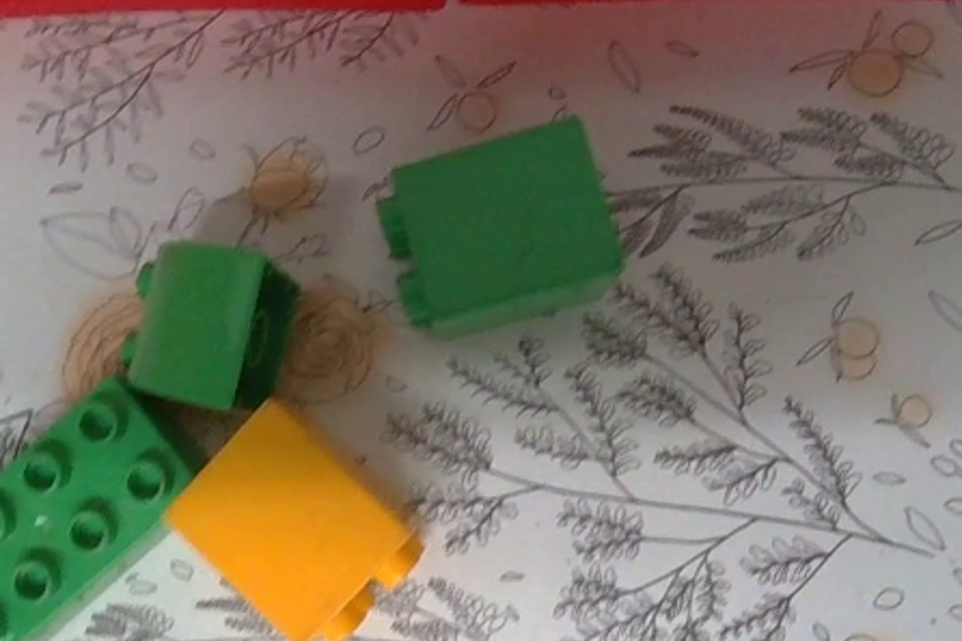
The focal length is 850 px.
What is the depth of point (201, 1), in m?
0.171
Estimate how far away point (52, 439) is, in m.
0.179
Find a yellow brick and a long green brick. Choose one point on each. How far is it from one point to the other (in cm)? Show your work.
Yellow brick: pixel (292, 519), depth ≈ 16.2 cm
Long green brick: pixel (55, 519), depth ≈ 17.8 cm
Offset across the image ≈ 5.3 cm
Depth offset = 17.8 - 16.2 = 1.6 cm
Straight-line distance = sqrt(offset across the image^2 + depth offset^2) = sqrt(5.3^2 + 1.6^2) = 5.5 cm
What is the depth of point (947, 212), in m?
0.186
